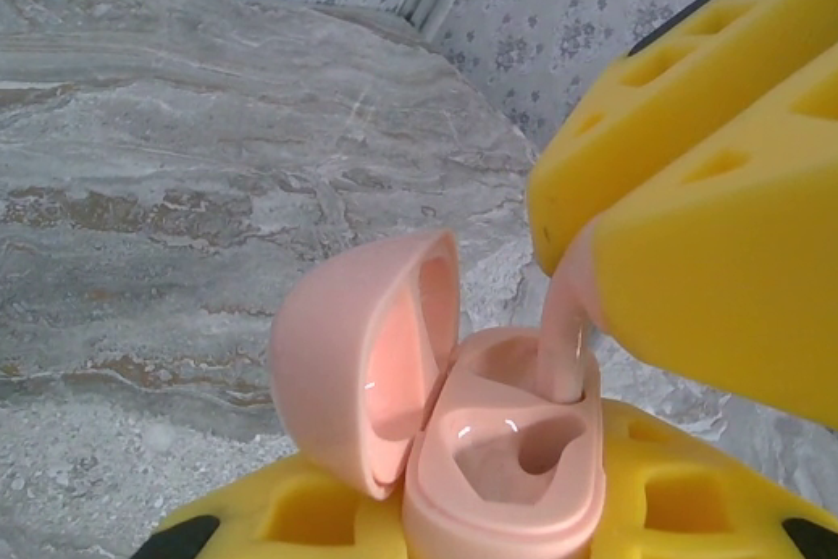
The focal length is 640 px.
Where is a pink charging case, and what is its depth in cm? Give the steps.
Pixel: (386, 401)
Edge pixels: (280, 415), (599, 415)
Apparent size = 599 - 280 = 319 px
True size ≈ 3.6 cm
Depth = focal length * true size / apparent size = 640 * 3.6 / 319 = 7.2 cm
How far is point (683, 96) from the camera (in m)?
0.08
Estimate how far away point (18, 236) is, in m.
0.28
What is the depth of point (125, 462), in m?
0.24
